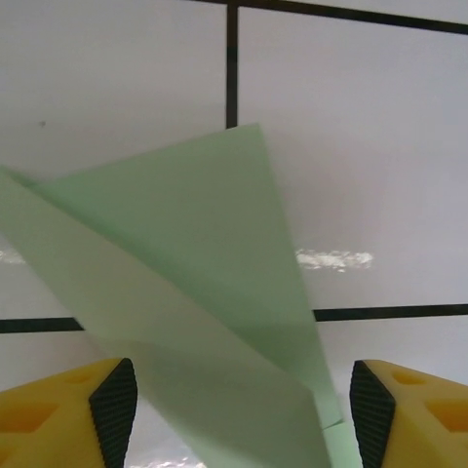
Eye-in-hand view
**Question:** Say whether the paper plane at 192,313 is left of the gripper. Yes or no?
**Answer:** Yes

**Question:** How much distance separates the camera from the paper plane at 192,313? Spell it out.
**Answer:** Eleven centimetres

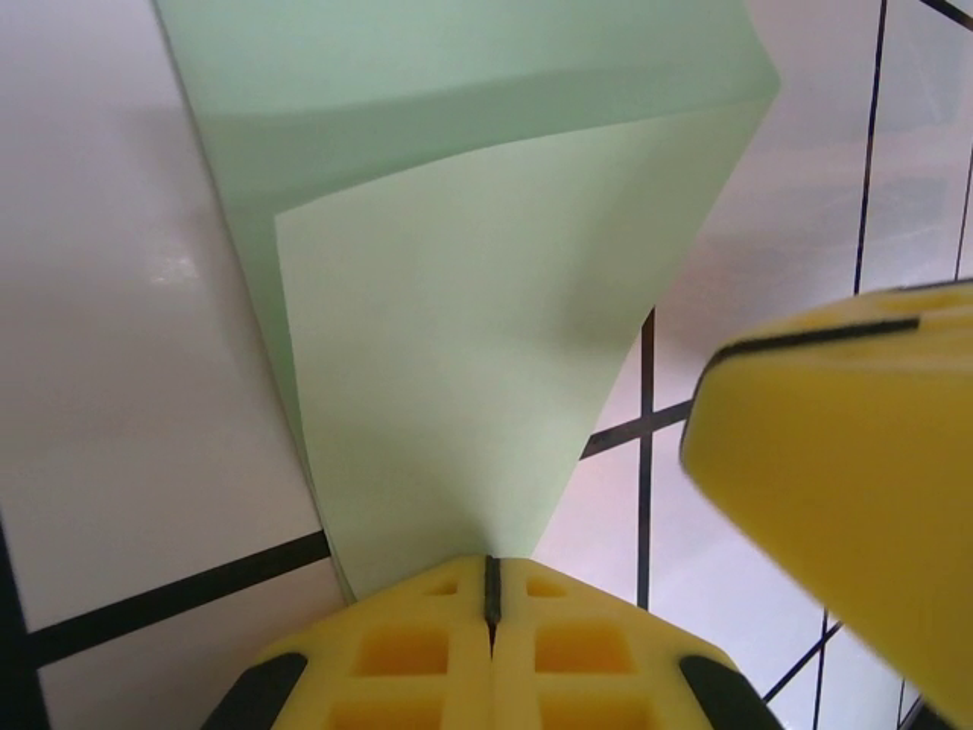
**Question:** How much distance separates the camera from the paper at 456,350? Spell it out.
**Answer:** Nine centimetres

